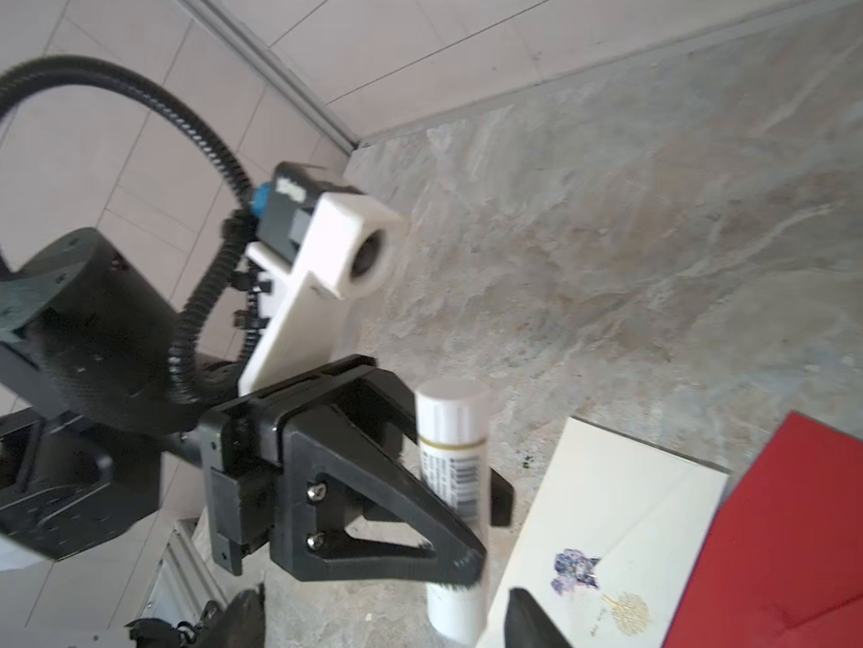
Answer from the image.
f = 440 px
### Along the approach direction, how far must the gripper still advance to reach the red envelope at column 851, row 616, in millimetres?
85

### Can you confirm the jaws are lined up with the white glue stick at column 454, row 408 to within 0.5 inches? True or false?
false

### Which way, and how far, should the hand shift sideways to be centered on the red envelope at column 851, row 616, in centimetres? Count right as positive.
25.0

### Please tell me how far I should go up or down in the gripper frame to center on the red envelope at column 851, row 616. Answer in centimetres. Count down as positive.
12.3

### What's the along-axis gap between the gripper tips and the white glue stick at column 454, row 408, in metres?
0.054

